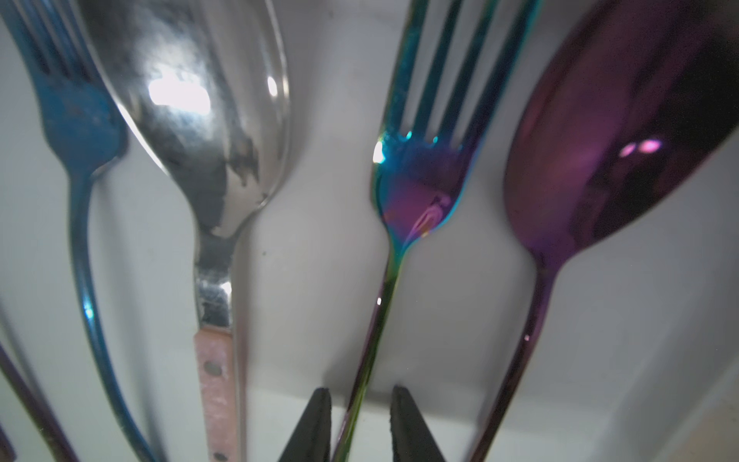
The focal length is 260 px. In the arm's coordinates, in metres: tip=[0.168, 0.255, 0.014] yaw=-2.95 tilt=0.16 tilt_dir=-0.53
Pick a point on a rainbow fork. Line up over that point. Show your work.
Rainbow fork: pixel (416, 188)
Going straight down, the gripper lands at: (367, 384)
Error right in the picture ~ 0.012 m
Error up in the picture ~ 0.069 m
Picture right, in the arm's axes = (cos(yaw), sin(yaw)) = (cos(-2.95), sin(-2.95)) = (-0.982, -0.190)
Picture up, in the arm's axes = (-sin(yaw), cos(yaw)) = (0.190, -0.982)
Move = error right * picture right + error up * picture up = 0.012 * (-0.982, -0.190) + 0.069 * (0.190, -0.982) = (0.001, -0.070) m
Target = tip + move = (0.168, 0.255) + (0.001, -0.070) = (0.169, 0.185) m
Distance to move = sqrt(0.001**2 + (-0.070)**2) = 0.070 m
Lined up before the move (within 0.02 m)? 0.070 >= 0.02, so no
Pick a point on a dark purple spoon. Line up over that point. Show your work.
Dark purple spoon: pixel (599, 159)
Going straight down, the gripper lands at: (367, 384)
Error right in the picture ~ 0.051 m
Error up in the picture ~ 0.076 m
Picture right, in the arm's axes = (cos(yaw), sin(yaw)) = (cos(-2.95), sin(-2.95)) = (-0.982, -0.190)
Picture up, in the arm's axes = (-sin(yaw), cos(yaw)) = (0.190, -0.982)
Move = error right * picture right + error up * picture up = 0.051 * (-0.982, -0.190) + 0.076 * (0.190, -0.982) = (-0.036, -0.084) m
Target = tip + move = (0.168, 0.255) + (-0.036, -0.084) = (0.132, 0.171) m
Distance to move = sqrt((-0.036)**2 + (-0.084)**2) = 0.091 m
Lined up before the move (within 0.02 m)? 0.091 >= 0.02, so no
